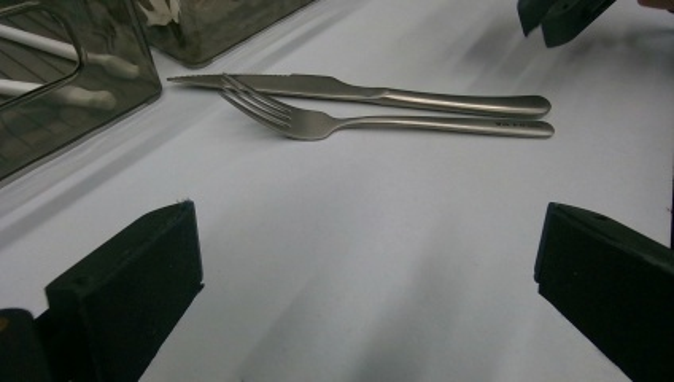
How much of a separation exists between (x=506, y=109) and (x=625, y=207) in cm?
8.2

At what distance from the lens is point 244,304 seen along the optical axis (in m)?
0.13

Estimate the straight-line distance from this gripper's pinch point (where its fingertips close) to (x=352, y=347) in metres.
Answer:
0.05

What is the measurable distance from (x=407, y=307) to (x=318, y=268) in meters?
0.04

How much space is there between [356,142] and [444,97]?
0.07 metres

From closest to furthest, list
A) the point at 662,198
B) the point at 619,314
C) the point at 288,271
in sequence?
the point at 619,314
the point at 288,271
the point at 662,198

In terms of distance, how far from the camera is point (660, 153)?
206 mm

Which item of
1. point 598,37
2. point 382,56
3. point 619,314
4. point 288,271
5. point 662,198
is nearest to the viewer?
point 619,314

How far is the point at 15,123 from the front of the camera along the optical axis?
0.478ft

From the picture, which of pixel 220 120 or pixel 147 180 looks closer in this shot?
pixel 147 180

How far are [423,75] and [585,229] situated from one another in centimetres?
19.0

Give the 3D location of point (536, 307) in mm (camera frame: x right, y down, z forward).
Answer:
(82, 48, 141)

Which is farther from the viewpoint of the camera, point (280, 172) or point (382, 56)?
point (382, 56)

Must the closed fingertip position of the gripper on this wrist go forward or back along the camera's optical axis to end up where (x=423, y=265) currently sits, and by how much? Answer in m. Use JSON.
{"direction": "forward", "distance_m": 0.035}

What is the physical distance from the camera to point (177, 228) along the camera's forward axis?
7.7 cm

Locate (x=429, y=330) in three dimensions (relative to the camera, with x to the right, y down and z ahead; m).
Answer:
(0.035, 0.053, 0.131)

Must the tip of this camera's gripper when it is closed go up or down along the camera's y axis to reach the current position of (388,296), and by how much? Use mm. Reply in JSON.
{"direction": "down", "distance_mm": 35}

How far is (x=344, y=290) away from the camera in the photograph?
0.14 metres

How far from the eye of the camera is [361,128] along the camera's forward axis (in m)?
0.20

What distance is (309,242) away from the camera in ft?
0.49

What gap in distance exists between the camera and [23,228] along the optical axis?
14.3 cm

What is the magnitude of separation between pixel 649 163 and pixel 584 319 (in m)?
0.19

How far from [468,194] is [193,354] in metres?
0.14

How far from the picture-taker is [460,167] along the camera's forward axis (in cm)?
18.5

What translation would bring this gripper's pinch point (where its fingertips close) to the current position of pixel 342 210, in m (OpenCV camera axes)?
(-0.007, 0.002, 0.049)

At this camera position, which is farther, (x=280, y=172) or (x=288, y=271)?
(x=280, y=172)

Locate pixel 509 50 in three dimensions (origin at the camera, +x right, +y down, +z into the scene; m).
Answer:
(0.134, -0.110, 0.267)
